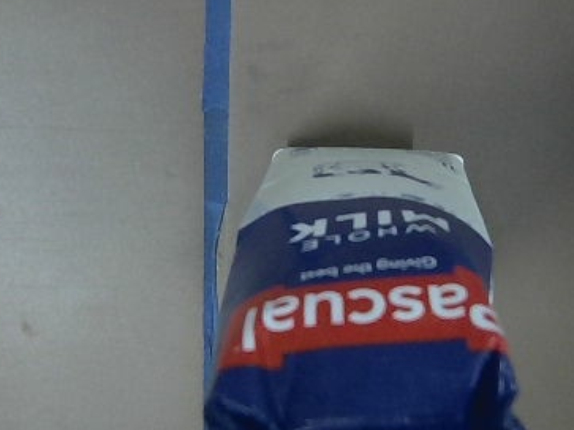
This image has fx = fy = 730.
distance camera the spot at pixel [402, 206]
(in inches) Roughly is fine. ~8 in
Depth to the spot at pixel [508, 310], please. (in inches) Roughly is fine. ~13 in
distance camera the spot at pixel [245, 76]
(in inches) Roughly is fine. ~12 in
